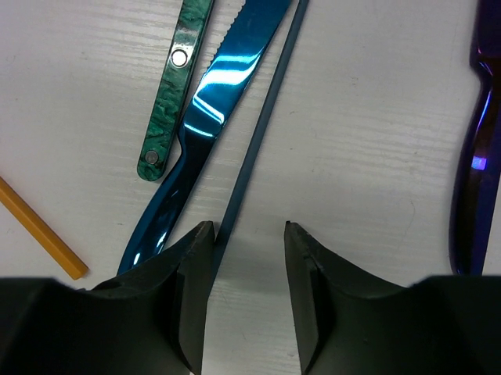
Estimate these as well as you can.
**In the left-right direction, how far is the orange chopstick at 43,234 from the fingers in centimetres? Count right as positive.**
-10.3

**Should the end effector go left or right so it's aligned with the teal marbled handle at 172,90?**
left

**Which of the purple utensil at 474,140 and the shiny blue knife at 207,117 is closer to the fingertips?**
shiny blue knife

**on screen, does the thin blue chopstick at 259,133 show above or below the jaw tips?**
above

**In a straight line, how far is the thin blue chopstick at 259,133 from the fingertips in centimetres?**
4.6

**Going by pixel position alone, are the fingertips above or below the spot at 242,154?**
below

